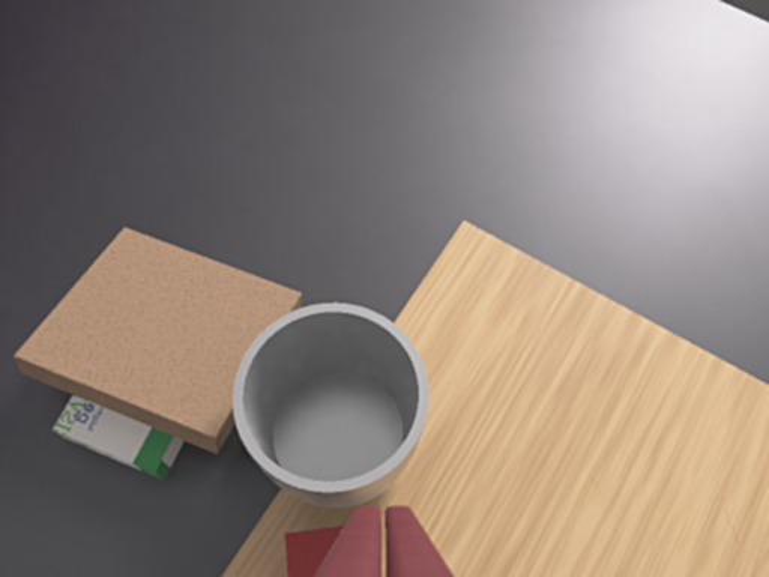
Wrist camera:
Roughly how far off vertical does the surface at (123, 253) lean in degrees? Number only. 75
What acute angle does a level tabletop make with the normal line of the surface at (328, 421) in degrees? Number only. 90
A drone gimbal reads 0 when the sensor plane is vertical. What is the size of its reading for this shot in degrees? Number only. 65
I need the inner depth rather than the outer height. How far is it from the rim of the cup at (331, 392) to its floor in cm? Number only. 6.6
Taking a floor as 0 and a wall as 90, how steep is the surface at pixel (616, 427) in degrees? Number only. 0
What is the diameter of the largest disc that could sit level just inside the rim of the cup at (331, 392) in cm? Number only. 7.3
